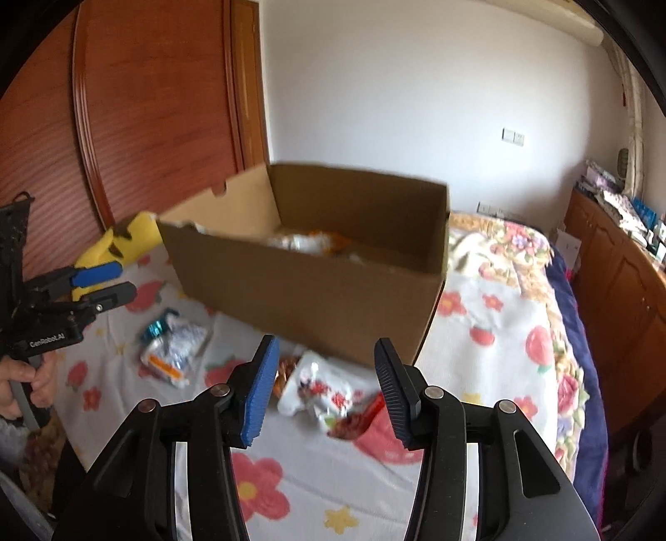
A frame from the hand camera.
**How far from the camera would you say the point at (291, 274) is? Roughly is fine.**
19 centimeters

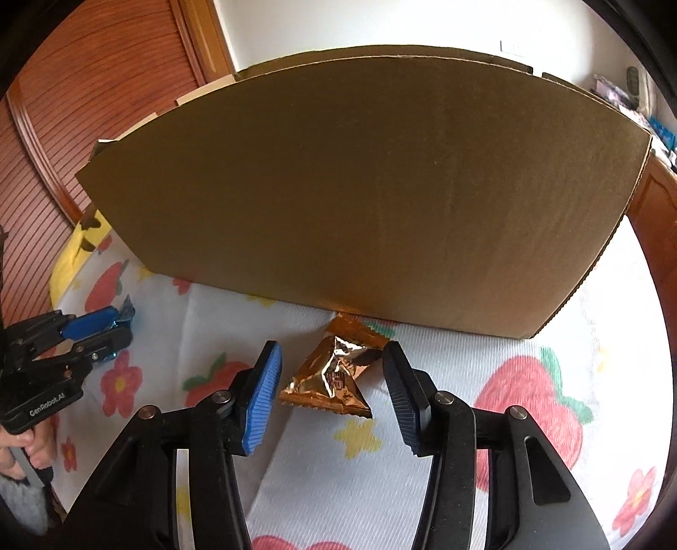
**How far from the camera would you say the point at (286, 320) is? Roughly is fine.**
15 centimeters

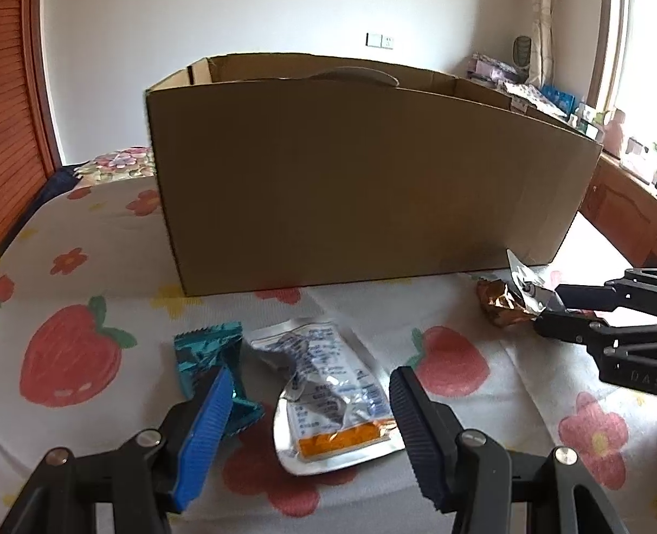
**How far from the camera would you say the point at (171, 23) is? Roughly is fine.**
126 centimeters

